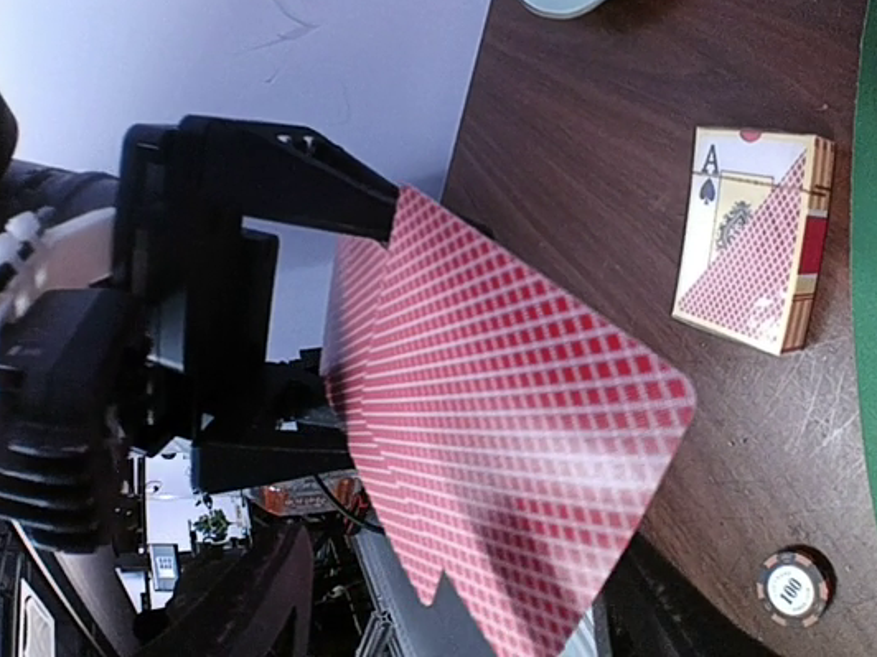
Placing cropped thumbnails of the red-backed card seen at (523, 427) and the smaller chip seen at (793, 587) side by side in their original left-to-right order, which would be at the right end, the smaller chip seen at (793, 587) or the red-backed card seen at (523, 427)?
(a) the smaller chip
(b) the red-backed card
a
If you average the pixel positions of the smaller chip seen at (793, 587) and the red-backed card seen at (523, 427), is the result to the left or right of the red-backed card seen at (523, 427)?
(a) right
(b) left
a
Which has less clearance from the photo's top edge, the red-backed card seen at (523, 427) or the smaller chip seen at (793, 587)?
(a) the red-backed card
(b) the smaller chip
a
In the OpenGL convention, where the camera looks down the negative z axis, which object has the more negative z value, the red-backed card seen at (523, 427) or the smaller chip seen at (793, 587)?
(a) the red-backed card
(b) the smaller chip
b
